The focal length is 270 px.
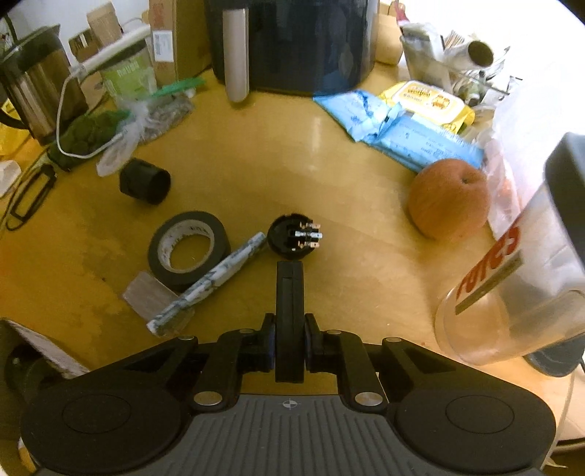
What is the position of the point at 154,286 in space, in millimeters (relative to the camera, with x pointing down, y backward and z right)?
(28, -218, -117)

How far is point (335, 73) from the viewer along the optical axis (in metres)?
0.32

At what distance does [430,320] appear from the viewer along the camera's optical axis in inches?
7.93

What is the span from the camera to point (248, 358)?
0.291 feet

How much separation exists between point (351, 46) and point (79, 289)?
1.477 ft

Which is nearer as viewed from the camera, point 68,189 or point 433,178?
point 433,178

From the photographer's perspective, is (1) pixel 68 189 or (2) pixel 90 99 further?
(2) pixel 90 99

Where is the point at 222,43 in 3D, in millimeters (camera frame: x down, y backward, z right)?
(-318, -314, -101)

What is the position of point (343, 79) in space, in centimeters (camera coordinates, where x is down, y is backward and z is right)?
(-25.3, -33.5, 8.0)

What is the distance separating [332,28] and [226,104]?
0.20m

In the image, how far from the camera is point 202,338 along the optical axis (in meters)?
0.20

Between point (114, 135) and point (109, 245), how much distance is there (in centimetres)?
20.0

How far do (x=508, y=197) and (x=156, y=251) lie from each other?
34.3cm

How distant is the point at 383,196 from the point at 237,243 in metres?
0.15

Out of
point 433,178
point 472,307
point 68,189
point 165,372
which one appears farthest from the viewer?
point 68,189

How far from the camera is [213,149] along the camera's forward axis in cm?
31.1

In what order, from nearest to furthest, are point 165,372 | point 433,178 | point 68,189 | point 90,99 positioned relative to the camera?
point 165,372
point 433,178
point 68,189
point 90,99

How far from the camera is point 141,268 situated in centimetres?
23.4

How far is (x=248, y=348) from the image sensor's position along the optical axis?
0.09 m

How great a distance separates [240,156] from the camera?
0.30 metres

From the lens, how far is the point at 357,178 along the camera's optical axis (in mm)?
278

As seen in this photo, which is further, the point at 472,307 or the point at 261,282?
the point at 261,282

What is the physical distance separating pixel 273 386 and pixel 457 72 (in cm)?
41.3
